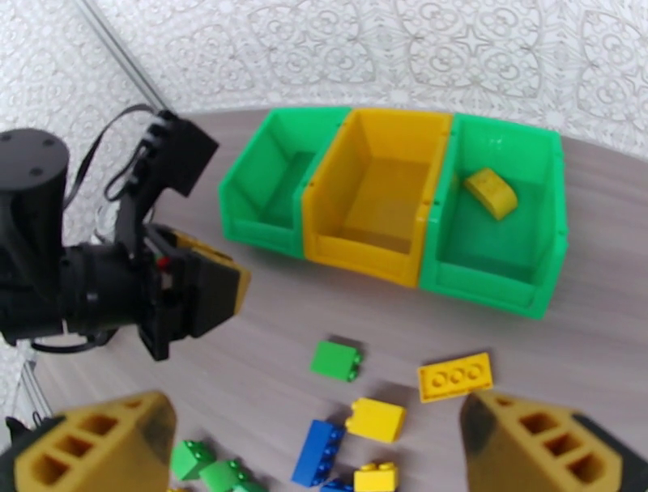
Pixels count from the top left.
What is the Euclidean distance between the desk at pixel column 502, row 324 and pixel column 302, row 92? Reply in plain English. The estimated distance from pixel column 302, row 92 to the desk at pixel column 502, row 324 is 19.2 inches.
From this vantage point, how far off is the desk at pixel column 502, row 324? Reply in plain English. The distance from the camera to the desk at pixel column 502, row 324 comes out to 10.8 inches.
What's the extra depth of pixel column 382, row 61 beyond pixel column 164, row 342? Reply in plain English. From the camera, pixel column 382, row 61 is more distant than pixel column 164, row 342 by 9.5 inches.
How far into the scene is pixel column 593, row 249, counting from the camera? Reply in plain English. The scene depth at pixel column 593, row 249 is 10.5 inches.
